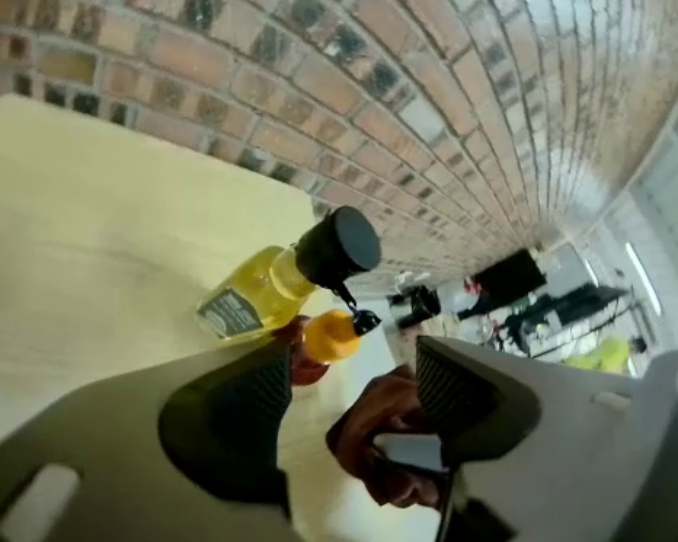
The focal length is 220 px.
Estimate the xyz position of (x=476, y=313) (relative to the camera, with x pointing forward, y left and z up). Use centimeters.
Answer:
(194.0, -132.9, -45.2)

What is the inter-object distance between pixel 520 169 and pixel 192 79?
0.877 m

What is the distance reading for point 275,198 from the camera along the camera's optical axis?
0.374m

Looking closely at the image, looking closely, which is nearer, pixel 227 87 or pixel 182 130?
pixel 227 87

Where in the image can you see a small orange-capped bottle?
[328, 339]

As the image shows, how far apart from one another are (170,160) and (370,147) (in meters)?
0.349

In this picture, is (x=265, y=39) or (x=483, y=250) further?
(x=483, y=250)

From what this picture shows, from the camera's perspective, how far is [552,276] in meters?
2.110

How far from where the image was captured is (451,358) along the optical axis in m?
0.069

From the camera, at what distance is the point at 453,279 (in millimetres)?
1757

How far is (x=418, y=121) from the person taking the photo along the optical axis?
1.099ft

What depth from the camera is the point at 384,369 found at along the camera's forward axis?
4.440 ft

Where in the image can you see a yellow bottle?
(259,289)

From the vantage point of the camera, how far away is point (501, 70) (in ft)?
0.767

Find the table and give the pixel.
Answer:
[57,233]

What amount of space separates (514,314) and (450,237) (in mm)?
2366

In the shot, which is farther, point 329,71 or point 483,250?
point 483,250

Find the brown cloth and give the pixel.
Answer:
(357,433)

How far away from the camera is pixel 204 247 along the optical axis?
0.837ft

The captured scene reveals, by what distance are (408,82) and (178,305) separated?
44.4 centimetres

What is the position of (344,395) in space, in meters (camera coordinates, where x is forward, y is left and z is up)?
(0.285, -0.006, -0.170)
